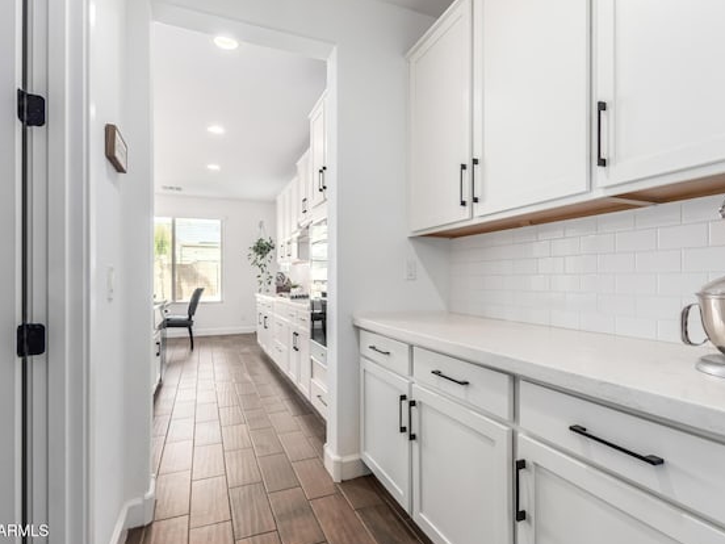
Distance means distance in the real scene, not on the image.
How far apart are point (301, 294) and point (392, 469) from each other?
106 inches

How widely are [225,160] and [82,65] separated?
446 centimetres

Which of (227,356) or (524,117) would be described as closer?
(524,117)

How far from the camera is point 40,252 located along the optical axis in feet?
3.65

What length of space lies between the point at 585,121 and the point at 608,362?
748 millimetres

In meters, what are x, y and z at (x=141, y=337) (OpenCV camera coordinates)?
(-1.01, 0.30, 1.79)

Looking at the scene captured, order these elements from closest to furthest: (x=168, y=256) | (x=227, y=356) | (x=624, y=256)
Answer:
1. (x=624, y=256)
2. (x=227, y=356)
3. (x=168, y=256)

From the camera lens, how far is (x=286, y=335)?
3.98 meters

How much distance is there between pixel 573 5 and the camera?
3.99 feet

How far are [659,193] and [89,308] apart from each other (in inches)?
70.2

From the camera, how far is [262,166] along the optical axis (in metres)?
5.59

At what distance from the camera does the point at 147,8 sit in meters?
1.80

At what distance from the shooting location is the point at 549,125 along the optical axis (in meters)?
1.32

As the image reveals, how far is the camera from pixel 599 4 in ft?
3.75

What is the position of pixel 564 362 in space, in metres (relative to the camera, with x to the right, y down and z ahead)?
(0.51, 0.23, 0.96)

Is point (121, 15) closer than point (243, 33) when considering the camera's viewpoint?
Yes

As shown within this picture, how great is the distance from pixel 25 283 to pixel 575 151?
5.54ft

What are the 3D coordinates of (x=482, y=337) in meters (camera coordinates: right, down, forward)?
(0.44, 0.23, 1.37)

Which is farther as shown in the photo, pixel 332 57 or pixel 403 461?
pixel 332 57

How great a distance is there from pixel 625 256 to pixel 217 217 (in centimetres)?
753

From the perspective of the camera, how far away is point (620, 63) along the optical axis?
43.0 inches

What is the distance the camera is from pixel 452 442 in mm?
1332

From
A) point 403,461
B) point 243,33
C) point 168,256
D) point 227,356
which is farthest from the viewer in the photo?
point 168,256
